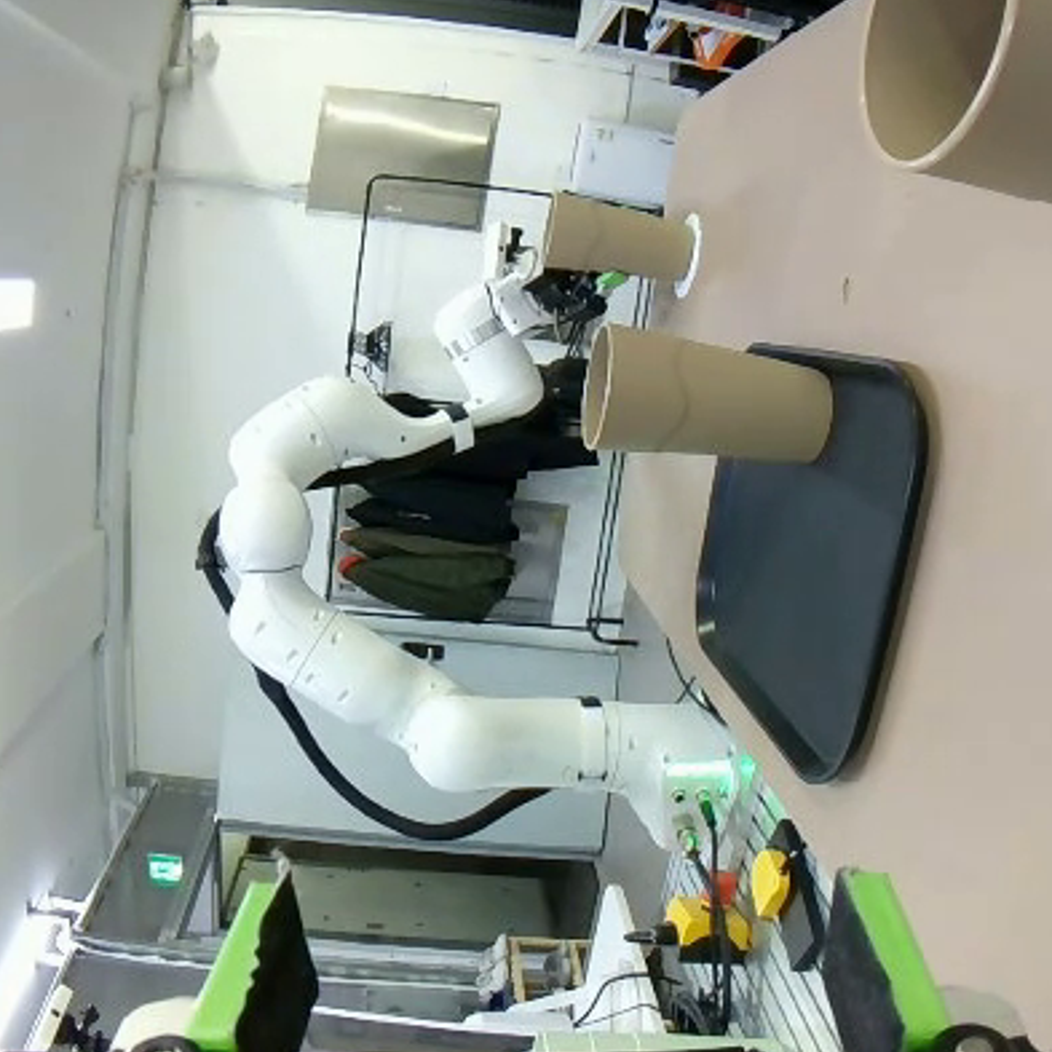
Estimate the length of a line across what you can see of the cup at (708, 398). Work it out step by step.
Real span ≈ 7.1 cm
Edges: (704, 454), (712, 347)
Apparent span = sqrt((712 - 704)^2 + (454 - 347)^2) = 107 px
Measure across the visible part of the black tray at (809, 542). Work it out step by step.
Real span ≈ 26.7 cm
Edges: (773, 738), (843, 354)
Apparent span = sqrt((843 - 773)^2 + (738 - 354)^2) = 390 px
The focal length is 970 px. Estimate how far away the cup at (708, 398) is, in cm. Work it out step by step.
Distance = focal length * real span / apparent span = 970 * 7.1 / 107 = 64.4 cm
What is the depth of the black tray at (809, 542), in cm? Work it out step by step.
Distance = focal length * real span / apparent span = 970 * 26.7 / 390 = 66.4 cm
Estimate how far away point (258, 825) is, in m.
4.539
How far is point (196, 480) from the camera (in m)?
4.250
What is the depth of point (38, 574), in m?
3.289
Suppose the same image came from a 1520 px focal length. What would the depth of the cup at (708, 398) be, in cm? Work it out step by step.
Distance = focal length * real span / apparent span = 1520 * 7.1 / 107 = 100.9 cm
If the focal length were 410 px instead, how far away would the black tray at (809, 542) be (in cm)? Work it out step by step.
Distance = focal length * real span / apparent span = 410 * 26.7 / 390 = 28.1 cm
